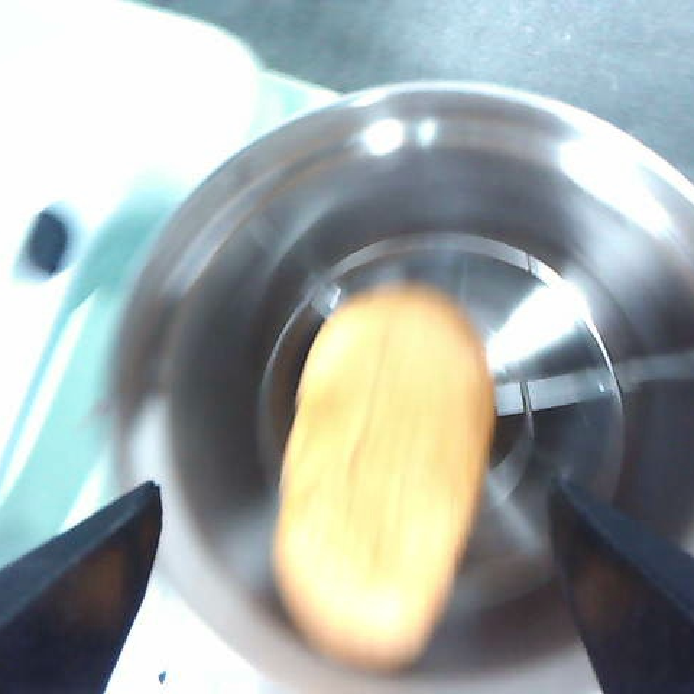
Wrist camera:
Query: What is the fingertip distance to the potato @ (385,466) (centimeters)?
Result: It's 3.4 centimeters.
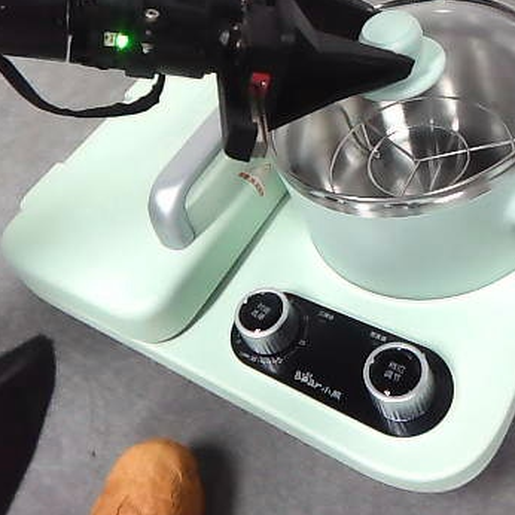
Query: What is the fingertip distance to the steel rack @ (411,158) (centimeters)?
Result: It's 29.1 centimeters.
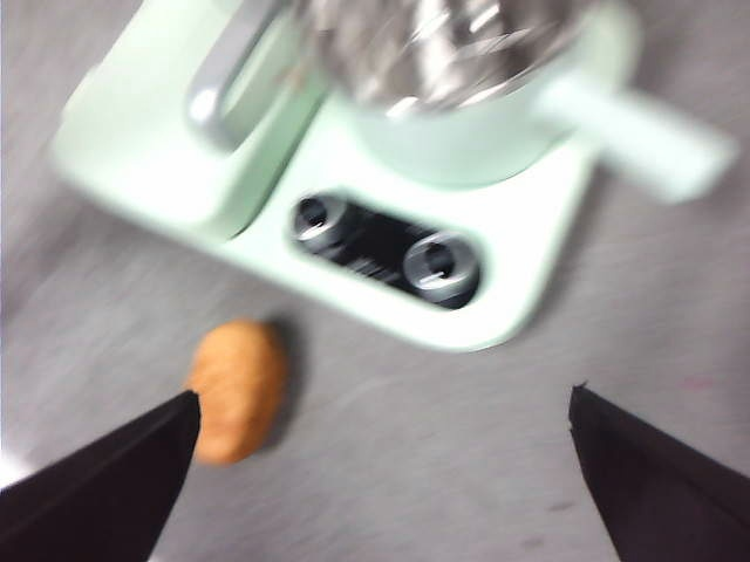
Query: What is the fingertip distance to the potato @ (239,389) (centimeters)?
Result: It's 22.8 centimeters.
